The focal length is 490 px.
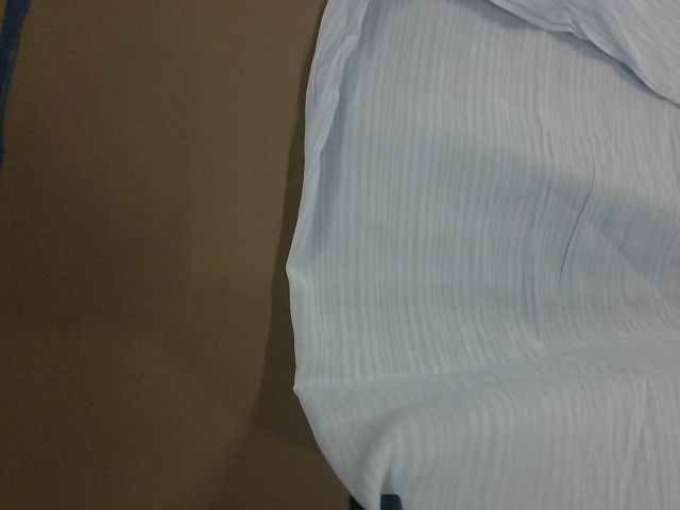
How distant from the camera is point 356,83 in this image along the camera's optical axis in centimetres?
26.7

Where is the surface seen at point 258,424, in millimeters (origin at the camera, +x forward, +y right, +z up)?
(251, -42, -85)

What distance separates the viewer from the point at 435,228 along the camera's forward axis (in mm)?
274

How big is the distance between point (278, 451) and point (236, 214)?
0.123 metres

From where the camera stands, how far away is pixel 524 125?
287 millimetres

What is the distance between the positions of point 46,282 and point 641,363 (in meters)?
0.323

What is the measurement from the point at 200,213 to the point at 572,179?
0.700 feet

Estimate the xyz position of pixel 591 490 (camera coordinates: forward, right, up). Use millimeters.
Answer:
(242, 123, -114)

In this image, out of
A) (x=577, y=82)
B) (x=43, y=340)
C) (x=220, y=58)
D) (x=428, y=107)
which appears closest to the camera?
(x=43, y=340)

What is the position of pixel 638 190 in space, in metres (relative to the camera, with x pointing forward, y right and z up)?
(0.302, 0.182, 0.041)

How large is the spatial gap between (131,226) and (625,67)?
307mm

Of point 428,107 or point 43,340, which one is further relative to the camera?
point 428,107

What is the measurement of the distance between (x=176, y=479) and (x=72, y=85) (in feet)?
0.649

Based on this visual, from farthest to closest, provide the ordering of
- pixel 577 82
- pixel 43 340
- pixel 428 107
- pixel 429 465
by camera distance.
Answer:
pixel 577 82, pixel 428 107, pixel 43 340, pixel 429 465

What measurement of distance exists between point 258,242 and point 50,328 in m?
0.105

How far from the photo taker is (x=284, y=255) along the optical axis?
0.841ft

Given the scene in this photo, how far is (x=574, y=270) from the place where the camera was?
0.292 meters

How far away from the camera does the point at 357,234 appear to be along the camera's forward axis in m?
0.264

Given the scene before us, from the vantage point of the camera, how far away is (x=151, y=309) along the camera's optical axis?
0.791 ft

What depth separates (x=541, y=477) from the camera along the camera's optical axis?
0.730 ft

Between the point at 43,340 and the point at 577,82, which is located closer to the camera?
the point at 43,340

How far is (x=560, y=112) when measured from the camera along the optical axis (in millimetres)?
293

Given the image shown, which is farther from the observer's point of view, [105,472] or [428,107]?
[428,107]
